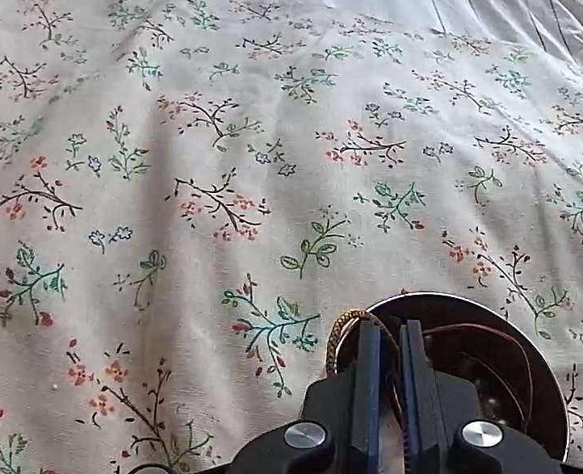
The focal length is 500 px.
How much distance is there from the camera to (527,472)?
2.57 inches

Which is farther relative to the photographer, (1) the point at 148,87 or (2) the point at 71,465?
(1) the point at 148,87

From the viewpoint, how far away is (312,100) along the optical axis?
333mm

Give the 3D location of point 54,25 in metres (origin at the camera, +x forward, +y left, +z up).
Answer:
(0.377, 0.218, 0.179)

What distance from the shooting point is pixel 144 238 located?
253mm

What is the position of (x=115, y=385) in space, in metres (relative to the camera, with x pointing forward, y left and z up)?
(0.202, 0.079, -0.064)

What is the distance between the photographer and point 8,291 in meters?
0.20

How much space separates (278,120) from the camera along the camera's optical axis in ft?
1.05

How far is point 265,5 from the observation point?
1.549 feet

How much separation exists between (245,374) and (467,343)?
0.308 ft

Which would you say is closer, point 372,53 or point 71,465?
point 71,465

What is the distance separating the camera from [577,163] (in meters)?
0.33

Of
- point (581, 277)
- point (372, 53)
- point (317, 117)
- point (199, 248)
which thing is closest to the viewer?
point (199, 248)

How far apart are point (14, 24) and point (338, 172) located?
30.7cm

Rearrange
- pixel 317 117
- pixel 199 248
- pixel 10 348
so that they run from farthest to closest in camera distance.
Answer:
pixel 317 117 → pixel 199 248 → pixel 10 348

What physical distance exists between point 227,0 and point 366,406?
46.7 centimetres

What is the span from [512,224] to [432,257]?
67mm

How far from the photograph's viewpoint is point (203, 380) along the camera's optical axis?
19.2 centimetres

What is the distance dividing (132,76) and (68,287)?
0.569 feet

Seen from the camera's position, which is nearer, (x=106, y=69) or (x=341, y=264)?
(x=341, y=264)

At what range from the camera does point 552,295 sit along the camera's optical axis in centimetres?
25.6

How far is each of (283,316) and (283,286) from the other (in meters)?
0.02

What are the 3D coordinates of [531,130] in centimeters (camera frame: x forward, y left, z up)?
(35.0, -18.6, 8.3)
